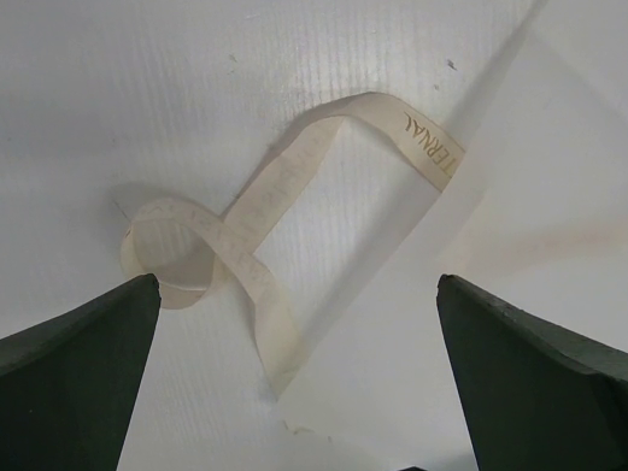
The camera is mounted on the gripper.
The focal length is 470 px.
Q: What's the range from the camera to the point at <586, 80>?
A: 26.6 centimetres
Q: Find the distance between the point at <434, 393> and the camera.
A: 31.9 centimetres
Q: From where this photo was taken, how far away is the point at <221, 431>?
A: 28.9 centimetres
Q: How far is the point at <520, 124> from where the picture was taken?
A: 26.6 centimetres
Q: In this photo, does the point at <581, 142> lie less than 40 centimetres from the point the shot was taken from? Return a boolean.
A: True
Q: Measure the straight-line distance from the point at <434, 393> to the point at <221, 431>.
A: 14.2 centimetres
